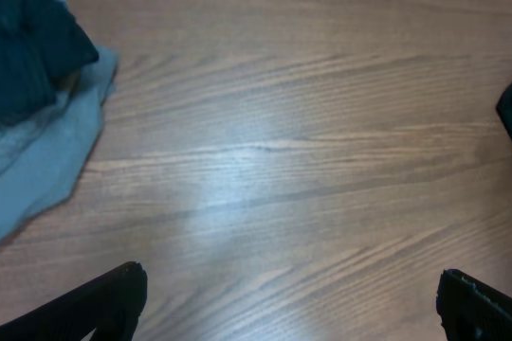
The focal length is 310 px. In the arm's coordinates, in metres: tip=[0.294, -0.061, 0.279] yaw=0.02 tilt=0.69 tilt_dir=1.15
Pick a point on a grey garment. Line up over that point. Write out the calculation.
Grey garment: at (32, 183)
Going straight down, the gripper lands at: (212, 234)
Gap right in the image ≈ -0.162 m
Gap up in the image ≈ 0.048 m
Image right, in the arm's axes = (cos(yaw), sin(yaw)) = (cos(0.02), sin(0.02)) = (1.000, 0.020)
Image up, in the arm's axes = (-sin(yaw), cos(yaw)) = (-0.020, 1.000)
Move = gap right * image right + gap up * image up = -0.162 * (1.000, 0.020) + 0.048 * (-0.020, 1.000) = (-0.163, 0.045) m
New position = tip + move = (0.294, -0.061) + (-0.163, 0.045) = (0.131, -0.016) m
Distance to move = sqrt((-0.163)^2 + 0.045^2) = 0.169 m
Lined up already (within 0.02 m)? 0.169 >= 0.02, so no
